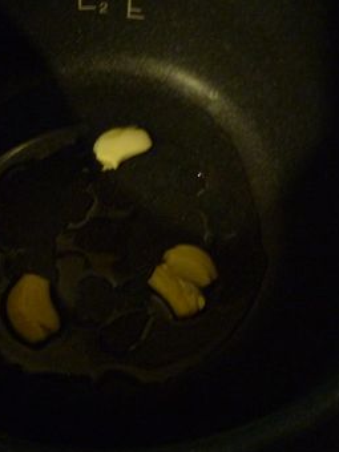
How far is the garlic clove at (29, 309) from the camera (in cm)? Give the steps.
Edges: (32, 273), (32, 344)
Actual size ≈ 3.2 cm
Apparent size = 344 - 273 = 71 px
Focal length ≈ 820 px
Depth = focal length × actual size / apparent size = 820 × 3.2 / 71 = 37.0 cm
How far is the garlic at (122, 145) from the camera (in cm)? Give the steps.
Edges: (95, 159), (146, 131)
Actual size ≈ 2.8 cm
Apparent size = √((146 - 95)² + (159 - 131)²) = 58 px
Depth = focal length × actual size / apparent size = 820 × 2.8 / 58 = 39.6 cm
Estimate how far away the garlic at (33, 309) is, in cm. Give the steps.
Edges: (32, 273), (32, 344)
Actual size ≈ 3.2 cm
Apparent size = 344 - 273 = 71 px
Depth = focal length × actual size / apparent size = 820 × 3.2 / 71 = 37.0 cm
